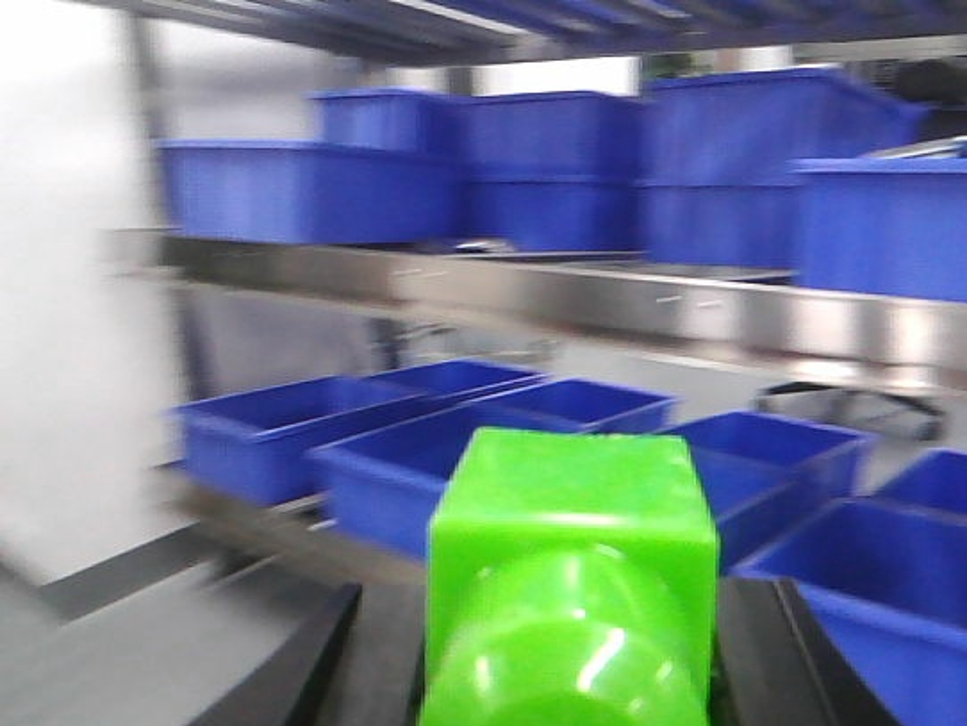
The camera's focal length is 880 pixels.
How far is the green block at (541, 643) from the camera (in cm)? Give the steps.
Real size: about 3.1 cm
Endpoints: (428, 640), (715, 648)
Size in pixels = sqrt((715 - 428)^2 + (648 - 640)^2) = 287 px
Distance from the camera = focal length * real size / size in pixels = 880 * 3.1 / 287 = 9.5 cm
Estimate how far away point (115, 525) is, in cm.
213.1
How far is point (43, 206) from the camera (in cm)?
187.5
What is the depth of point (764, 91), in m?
1.501
